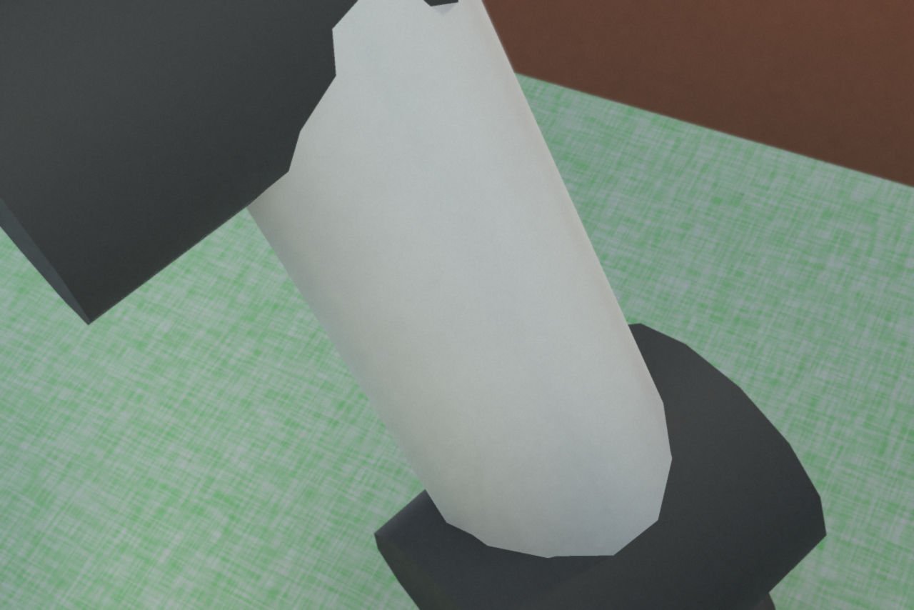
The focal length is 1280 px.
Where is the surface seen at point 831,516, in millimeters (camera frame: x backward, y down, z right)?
(-503, 83, 148)

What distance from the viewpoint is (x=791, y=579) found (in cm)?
49.1

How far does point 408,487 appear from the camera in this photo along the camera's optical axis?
53.9 cm

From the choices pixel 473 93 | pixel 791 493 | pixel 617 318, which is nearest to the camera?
pixel 473 93

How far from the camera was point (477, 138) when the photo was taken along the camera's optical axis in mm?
271

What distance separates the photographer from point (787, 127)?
3.459 feet

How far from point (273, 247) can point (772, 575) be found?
0.568ft

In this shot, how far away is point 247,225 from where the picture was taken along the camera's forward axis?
63.2 cm

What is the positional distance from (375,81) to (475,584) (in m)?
0.143

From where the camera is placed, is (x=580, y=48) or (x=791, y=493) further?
(x=580, y=48)

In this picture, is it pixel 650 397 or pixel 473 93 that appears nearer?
pixel 473 93

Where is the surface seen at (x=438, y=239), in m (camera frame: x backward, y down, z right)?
(-0.274, -0.014, -0.004)

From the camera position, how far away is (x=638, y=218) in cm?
59.7

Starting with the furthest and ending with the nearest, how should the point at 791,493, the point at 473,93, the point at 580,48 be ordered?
1. the point at 580,48
2. the point at 791,493
3. the point at 473,93

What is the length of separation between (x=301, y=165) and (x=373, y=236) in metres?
0.022

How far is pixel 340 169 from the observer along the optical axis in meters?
0.262

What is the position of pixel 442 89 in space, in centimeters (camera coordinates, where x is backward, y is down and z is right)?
(-26.2, -4.4, -0.3)

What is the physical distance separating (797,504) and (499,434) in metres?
0.099

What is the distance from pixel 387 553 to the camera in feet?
1.240

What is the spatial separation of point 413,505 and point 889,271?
0.944 feet

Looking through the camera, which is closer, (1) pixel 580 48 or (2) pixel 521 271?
(2) pixel 521 271

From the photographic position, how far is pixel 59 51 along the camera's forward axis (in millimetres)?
220

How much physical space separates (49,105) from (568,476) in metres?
0.158
